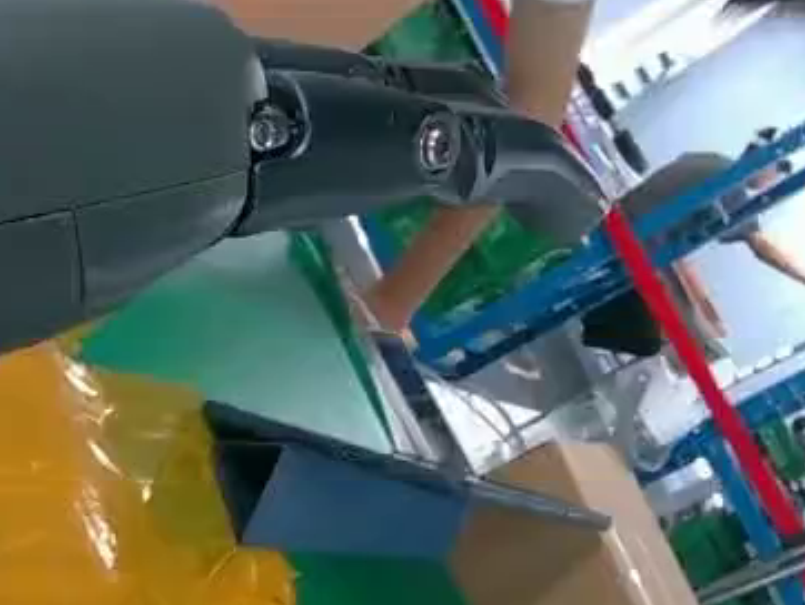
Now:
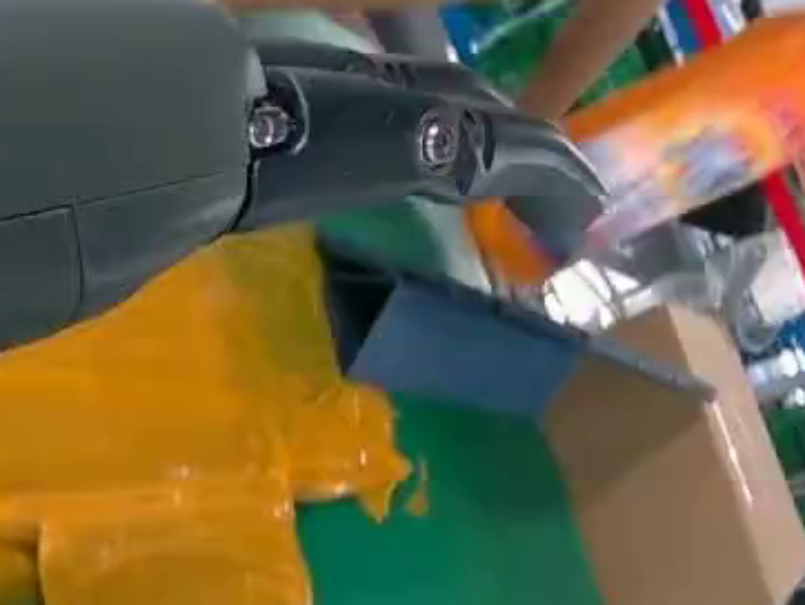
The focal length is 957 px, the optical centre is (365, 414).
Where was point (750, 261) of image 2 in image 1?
[635, 386]
